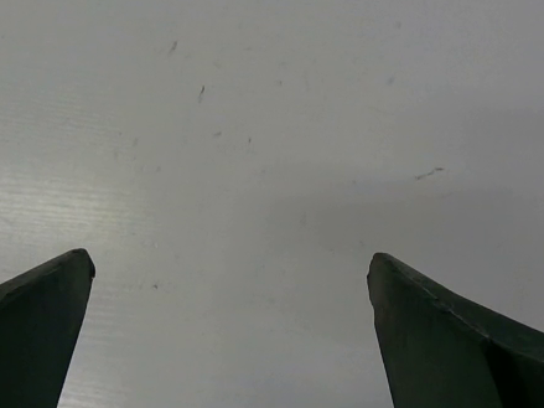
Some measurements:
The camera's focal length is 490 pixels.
Please report the distance between the lens and the point at (367, 145). In centimetres, please. about 30.7 cm
Compared with the point at (41, 199), is the point at (71, 309) farther from the camera? (yes/no) no
How far away does the point at (253, 386) sit from the point where this was shot (centimetres)? about 27.8 cm
Depth to the point at (333, 137), please. In centimetres, please. about 30.6 cm
Along the viewing direction, how far away is the point at (62, 186) (centimetres)? about 29.0 cm
The point at (291, 144) — depth (centimetres)? about 30.4 cm
